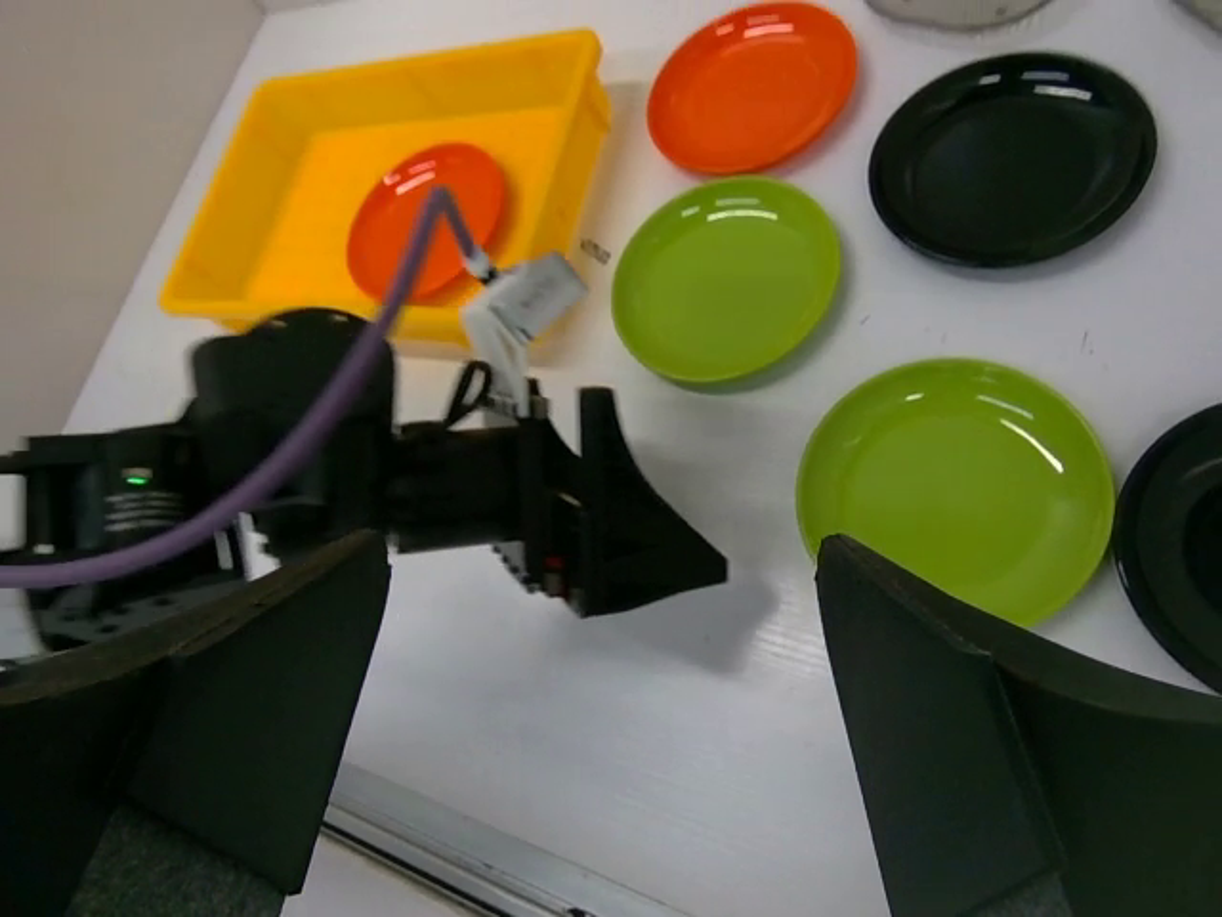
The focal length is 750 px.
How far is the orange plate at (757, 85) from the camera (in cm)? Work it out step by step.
Physical span ~ 15.0 cm
Edges: (653, 138), (852, 38)
Apparent span = sqrt((852 - 653)**2 + (138 - 38)**2) = 223 px
Distance from the camera = focal length * physical span / apparent span = 750 * 15.0 / 223 = 50.4 cm
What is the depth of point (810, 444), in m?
0.421
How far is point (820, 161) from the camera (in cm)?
50.0
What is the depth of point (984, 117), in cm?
45.8
